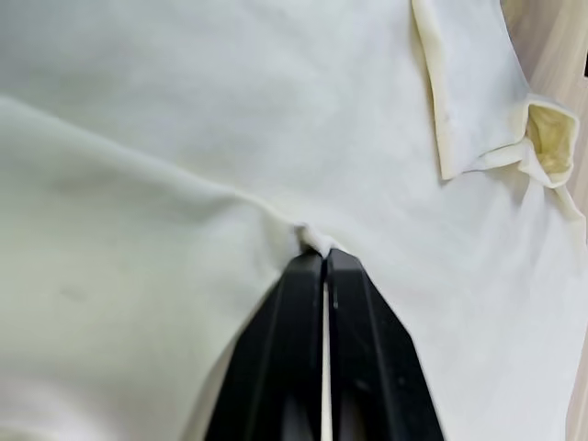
Question: distance camera point x=203, y=118
Roughly is fine.
Answer: 9 cm.

Question: need distance point x=203, y=118 to point x=39, y=343
Roughly is fine.
Answer: 7 cm.

Question: Please tell me the depth of point x=446, y=66 as seen from the camera. Roughly is fine.
Answer: 15 cm.

Question: How far does the camera sit from point x=318, y=186? Roughly is fine.
Answer: 11 cm.

Question: Guess how far point x=355, y=41 is from the lens. Roughly is fine.
Answer: 12 cm.

Question: the depth at point x=106, y=50? Roughly is fine.
Answer: 7 cm.

Question: Point x=39, y=343 or point x=342, y=215: which one is nearer the camera?
Answer: Point x=39, y=343.

Question: Estimate the true distance between point x=318, y=186 and point x=106, y=50. Roughly is fine.
Answer: 8 cm.

